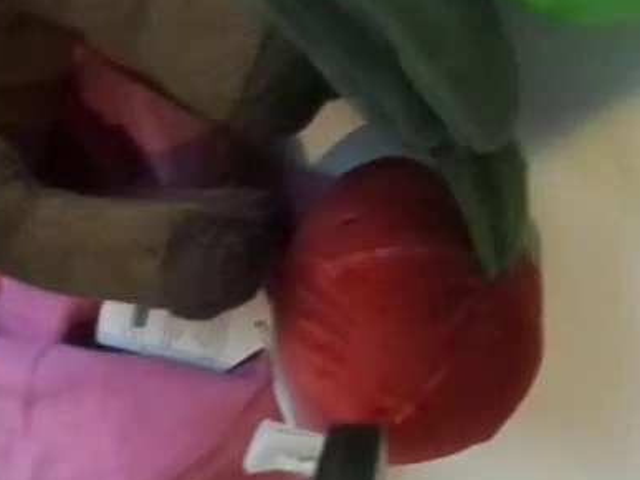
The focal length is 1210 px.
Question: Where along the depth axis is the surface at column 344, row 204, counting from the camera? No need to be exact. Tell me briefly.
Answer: 32 cm or so.

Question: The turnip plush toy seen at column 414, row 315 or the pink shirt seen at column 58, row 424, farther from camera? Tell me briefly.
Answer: the pink shirt

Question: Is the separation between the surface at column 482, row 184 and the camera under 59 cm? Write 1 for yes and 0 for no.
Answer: 1

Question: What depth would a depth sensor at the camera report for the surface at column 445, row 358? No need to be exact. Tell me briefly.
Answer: Approximately 31 cm.

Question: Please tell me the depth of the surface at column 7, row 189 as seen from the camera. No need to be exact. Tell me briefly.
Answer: The depth is 32 cm.

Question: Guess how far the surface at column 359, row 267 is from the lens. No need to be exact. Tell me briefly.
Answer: Depth: 31 cm.

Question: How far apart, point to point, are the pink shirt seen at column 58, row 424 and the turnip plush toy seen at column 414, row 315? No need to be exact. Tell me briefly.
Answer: Roughly 12 cm in a straight line.

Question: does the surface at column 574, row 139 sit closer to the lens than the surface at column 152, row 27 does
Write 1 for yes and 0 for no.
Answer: 0

